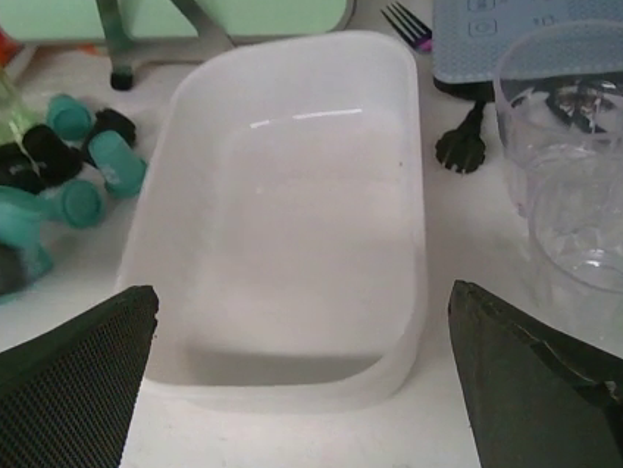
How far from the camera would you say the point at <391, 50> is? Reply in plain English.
In this image, the depth of the point at <391, 50> is roughly 365 millimetres.
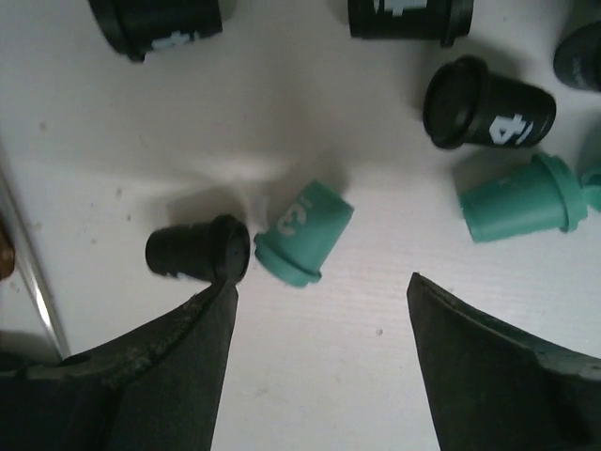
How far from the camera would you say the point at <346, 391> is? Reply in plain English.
In this image, the depth of the point at <346, 391> is roughly 224 millimetres.
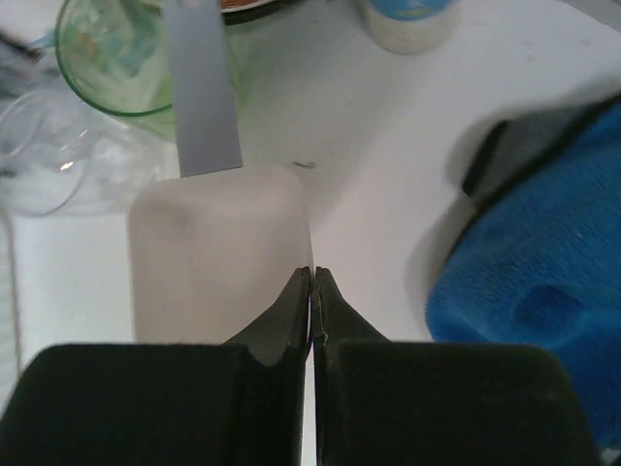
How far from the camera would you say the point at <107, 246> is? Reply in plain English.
In this image, the depth of the point at <107, 246> is roughly 288 millimetres.
